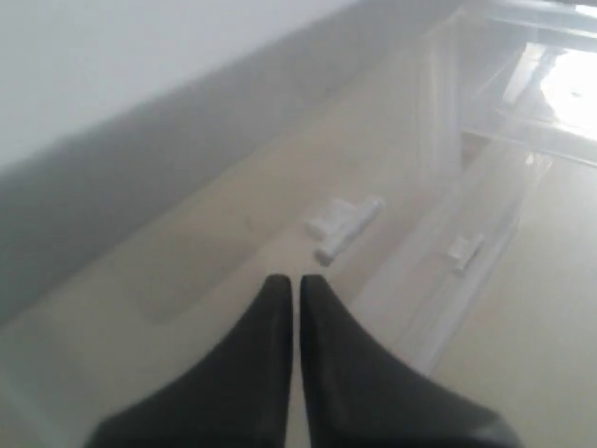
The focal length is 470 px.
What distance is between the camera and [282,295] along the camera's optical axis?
102 millimetres

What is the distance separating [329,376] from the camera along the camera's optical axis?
7.1 cm

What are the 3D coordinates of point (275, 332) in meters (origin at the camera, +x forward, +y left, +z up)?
(0.088, 0.004, -0.020)

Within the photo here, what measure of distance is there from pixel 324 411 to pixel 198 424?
0.048 feet

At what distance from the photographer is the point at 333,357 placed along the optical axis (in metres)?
0.076

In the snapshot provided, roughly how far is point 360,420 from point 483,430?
0.043ft

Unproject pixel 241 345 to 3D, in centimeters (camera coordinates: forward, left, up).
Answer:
(8.1, 1.0, -2.1)

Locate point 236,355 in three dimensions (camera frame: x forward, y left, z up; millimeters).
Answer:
(78, 10, -21)

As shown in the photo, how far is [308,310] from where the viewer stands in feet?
0.313

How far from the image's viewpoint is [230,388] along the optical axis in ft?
0.219

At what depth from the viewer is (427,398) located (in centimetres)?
6.1

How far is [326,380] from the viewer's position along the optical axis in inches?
2.66

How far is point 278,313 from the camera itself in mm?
95

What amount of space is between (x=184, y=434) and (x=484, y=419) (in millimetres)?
33

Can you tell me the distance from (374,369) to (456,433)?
0.071 ft

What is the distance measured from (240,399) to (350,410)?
0.048 ft

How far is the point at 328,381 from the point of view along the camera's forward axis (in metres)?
0.071
